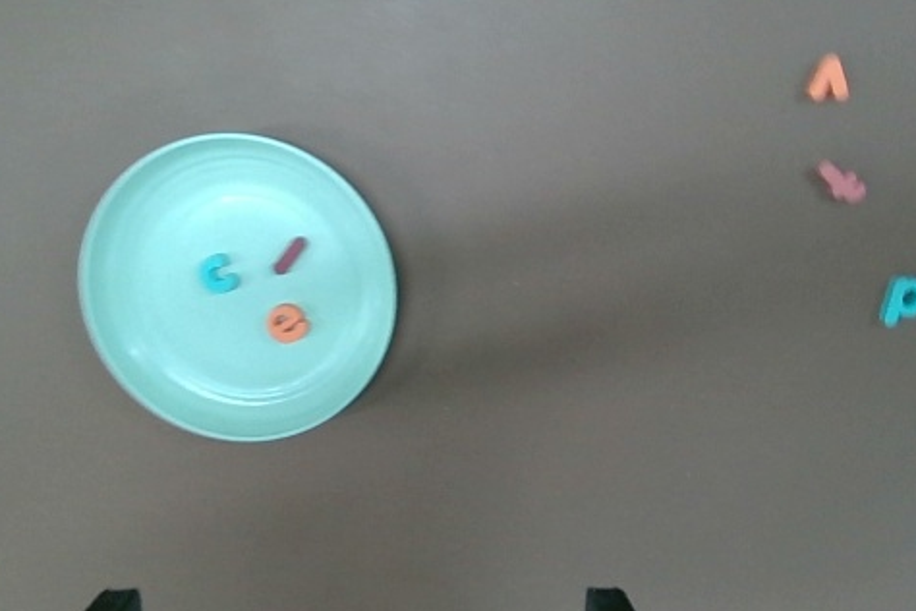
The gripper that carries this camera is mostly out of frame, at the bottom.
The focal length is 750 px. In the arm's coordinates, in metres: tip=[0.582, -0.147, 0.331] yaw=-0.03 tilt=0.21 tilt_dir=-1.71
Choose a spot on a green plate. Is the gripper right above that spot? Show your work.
Green plate: pixel (196, 231)
Spot straight below the gripper: (408, 266)
Offset right in the picture: about -0.135 m
Offset up in the picture: about 0.028 m
Picture right, in the arm's axes = (cos(yaw), sin(yaw)) = (cos(-0.03), sin(-0.03)) = (1.000, -0.030)
Picture up, in the arm's axes = (-sin(yaw), cos(yaw)) = (0.030, 1.000)
Move = offset right * picture right + offset up * picture up = -0.135 * (1.000, -0.030) + 0.028 * (0.030, 1.000) = (-0.134, 0.032) m
Goal = tip + move = (0.582, -0.147) + (-0.134, 0.032) = (0.448, -0.115) m
Distance to move = sqrt((-0.134)^2 + 0.032^2) = 0.138 m
Lined up (within 0.02 m)? 0.138 >= 0.02, so no
